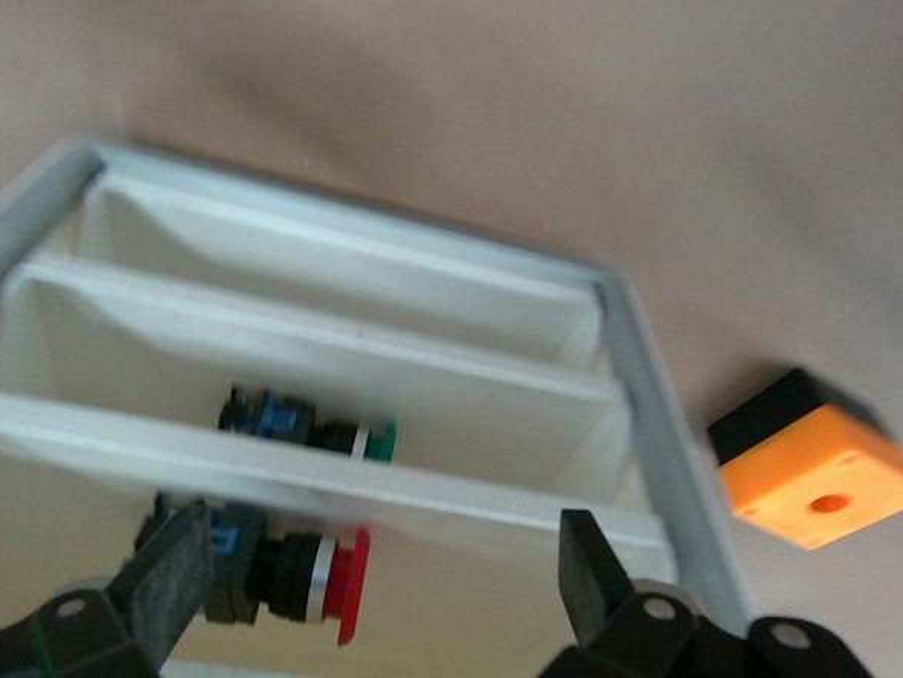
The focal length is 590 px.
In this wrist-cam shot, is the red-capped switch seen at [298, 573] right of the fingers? No.
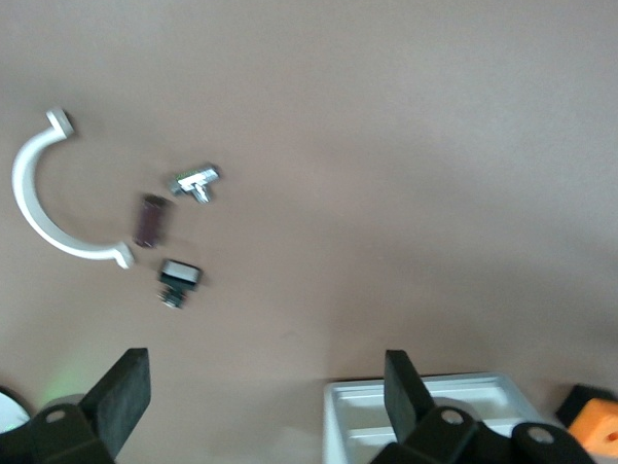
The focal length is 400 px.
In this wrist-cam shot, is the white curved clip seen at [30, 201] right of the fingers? No.
